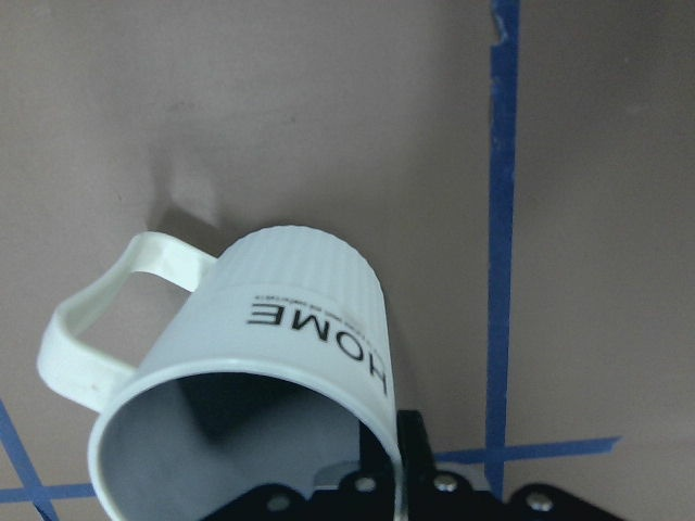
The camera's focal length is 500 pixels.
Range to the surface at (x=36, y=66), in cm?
The camera is 19.3 cm from the surface at (x=36, y=66).

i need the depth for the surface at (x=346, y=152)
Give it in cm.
Looks like 20.6 cm.

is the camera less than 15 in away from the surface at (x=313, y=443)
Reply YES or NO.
YES

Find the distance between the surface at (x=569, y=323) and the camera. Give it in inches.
9.3 in.

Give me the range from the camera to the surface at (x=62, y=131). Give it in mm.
It's 202 mm away.

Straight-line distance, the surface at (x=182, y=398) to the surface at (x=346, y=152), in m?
About 0.113 m.

